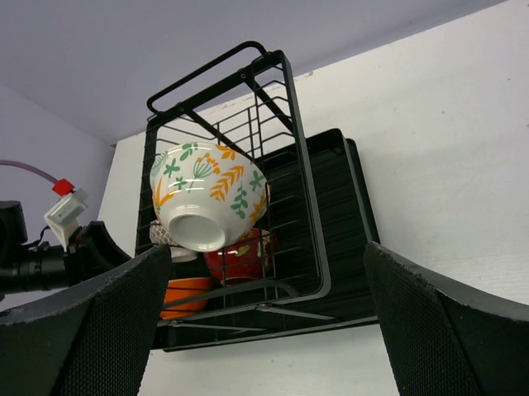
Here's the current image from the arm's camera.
In this image, is the red bowl at (235, 264) less than 800 mm from the tips of the fingers? Answer yes or no.
yes

The patterned bowl at (208, 187) - right of the hand or not? Answer yes or no.
no

From the fingertips, how far forward (along the gripper axis) is the patterned bowl at (208, 187), in millimetres?
98 mm

